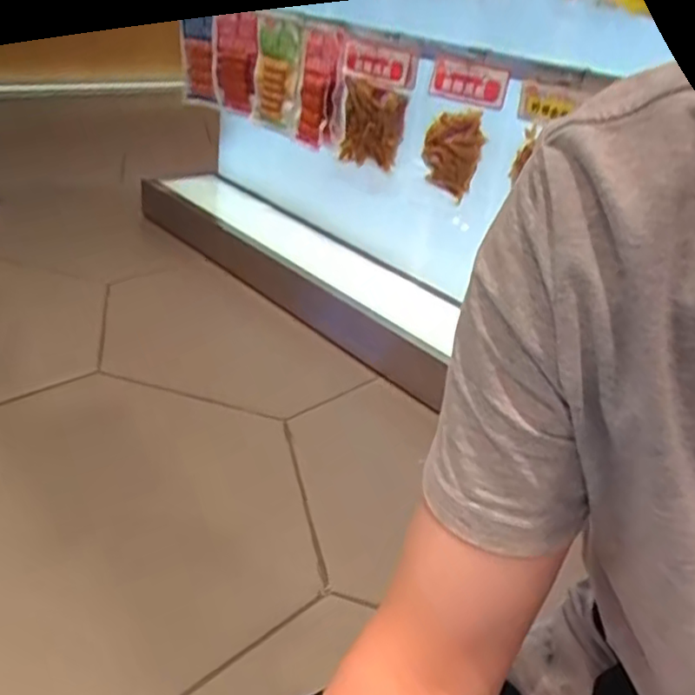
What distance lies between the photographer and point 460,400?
0.33 meters

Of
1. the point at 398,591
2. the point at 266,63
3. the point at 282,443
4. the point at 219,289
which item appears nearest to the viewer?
the point at 398,591

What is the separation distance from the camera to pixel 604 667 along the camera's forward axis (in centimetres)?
39.7

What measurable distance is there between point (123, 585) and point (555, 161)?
971 mm

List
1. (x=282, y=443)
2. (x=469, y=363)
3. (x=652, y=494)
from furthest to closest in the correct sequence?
(x=282, y=443) > (x=469, y=363) > (x=652, y=494)

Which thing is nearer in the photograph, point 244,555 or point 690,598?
point 690,598

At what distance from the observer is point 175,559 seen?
105.9 cm

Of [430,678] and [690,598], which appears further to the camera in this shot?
[430,678]

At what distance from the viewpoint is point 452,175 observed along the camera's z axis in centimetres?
107.7

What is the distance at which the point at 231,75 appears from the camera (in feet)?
5.26

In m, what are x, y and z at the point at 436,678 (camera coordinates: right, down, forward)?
(0.044, 0.164, 0.328)

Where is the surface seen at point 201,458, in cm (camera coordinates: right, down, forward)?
(-23.3, 17.6, 105.3)

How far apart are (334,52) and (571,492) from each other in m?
1.14

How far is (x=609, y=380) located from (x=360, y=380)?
82.0 centimetres

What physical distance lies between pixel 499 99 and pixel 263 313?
0.64m

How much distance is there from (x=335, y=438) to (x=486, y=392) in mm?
810

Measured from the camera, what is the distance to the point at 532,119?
96.8cm

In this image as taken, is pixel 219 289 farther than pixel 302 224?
No

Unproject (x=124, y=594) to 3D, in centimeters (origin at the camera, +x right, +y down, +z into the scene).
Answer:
(-34.5, 38.3, 102.6)

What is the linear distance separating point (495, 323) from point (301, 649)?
0.48 meters

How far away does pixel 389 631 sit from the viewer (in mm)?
344

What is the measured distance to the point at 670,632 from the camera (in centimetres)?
28.1

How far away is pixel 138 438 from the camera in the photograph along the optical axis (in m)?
1.01
